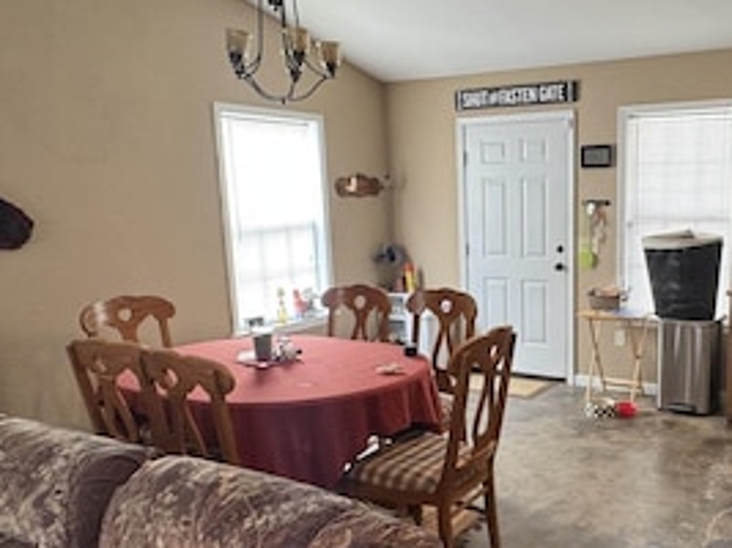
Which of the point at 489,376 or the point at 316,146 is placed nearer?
the point at 489,376

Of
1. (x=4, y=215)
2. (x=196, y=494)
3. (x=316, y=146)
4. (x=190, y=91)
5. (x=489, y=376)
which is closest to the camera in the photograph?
(x=196, y=494)

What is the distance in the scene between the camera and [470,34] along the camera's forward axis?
4620mm

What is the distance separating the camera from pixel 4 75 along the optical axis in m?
3.67

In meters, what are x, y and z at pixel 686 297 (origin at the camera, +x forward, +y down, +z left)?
(4.11, 0.15, -2.09)

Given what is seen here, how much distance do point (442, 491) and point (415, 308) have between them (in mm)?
1206

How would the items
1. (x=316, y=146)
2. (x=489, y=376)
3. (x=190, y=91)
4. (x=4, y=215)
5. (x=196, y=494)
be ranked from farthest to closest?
(x=316, y=146) → (x=190, y=91) → (x=4, y=215) → (x=489, y=376) → (x=196, y=494)

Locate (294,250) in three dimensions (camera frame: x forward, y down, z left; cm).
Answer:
(518, -14, 42)

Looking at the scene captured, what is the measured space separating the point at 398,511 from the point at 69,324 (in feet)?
6.66

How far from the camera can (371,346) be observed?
10.7ft

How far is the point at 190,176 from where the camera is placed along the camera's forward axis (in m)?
4.41

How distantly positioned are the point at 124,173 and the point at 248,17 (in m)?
1.29

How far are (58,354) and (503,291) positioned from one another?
10.0ft

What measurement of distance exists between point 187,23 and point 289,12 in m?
0.63

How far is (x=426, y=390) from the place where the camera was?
9.41 feet

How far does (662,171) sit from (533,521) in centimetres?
272

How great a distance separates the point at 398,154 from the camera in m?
5.84

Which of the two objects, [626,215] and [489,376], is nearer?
[489,376]

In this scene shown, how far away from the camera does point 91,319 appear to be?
335 cm

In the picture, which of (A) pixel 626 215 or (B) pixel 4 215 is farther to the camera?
(A) pixel 626 215

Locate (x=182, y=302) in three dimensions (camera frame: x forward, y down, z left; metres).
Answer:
(4.40, 0.20, 0.99)

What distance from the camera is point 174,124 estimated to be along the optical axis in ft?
14.2

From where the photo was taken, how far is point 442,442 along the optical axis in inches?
113
